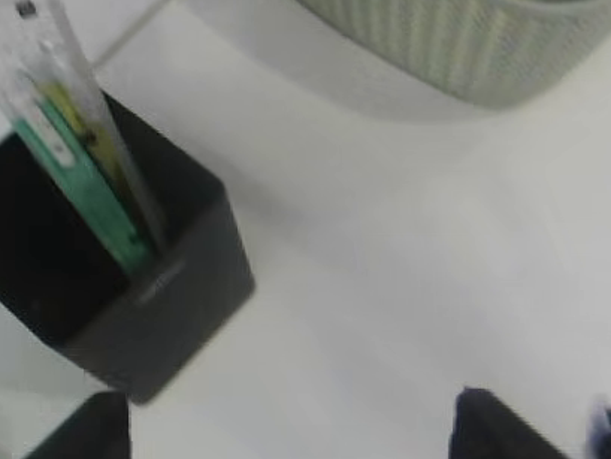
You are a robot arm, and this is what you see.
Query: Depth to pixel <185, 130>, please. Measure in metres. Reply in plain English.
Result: Relative to the camera, pixel <185, 130> sits at a depth of 0.365 metres.
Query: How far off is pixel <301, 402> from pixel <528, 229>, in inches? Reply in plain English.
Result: The distance of pixel <528, 229> from pixel <301, 402> is about 5.0 inches.
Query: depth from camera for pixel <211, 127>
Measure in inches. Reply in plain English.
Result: The camera sees pixel <211, 127> at a depth of 14.4 inches.
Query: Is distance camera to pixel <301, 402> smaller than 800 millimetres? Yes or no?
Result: yes
